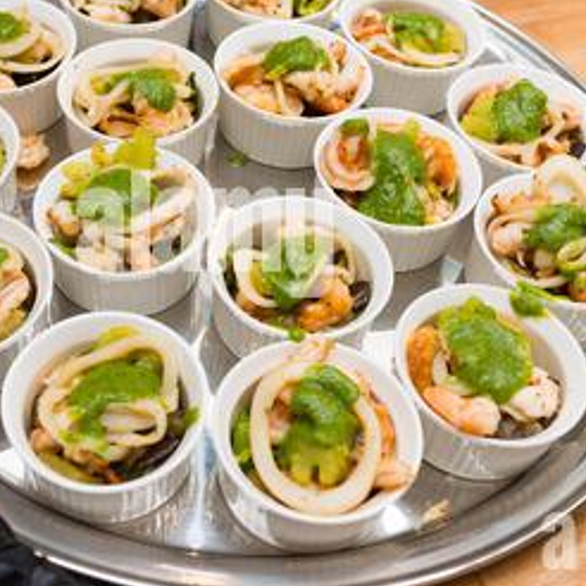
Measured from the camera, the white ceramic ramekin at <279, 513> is 51.3 centimetres away.
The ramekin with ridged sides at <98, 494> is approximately 8.1 centimetres in width.
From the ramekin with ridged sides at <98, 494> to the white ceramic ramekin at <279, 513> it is 6.9 centimetres.
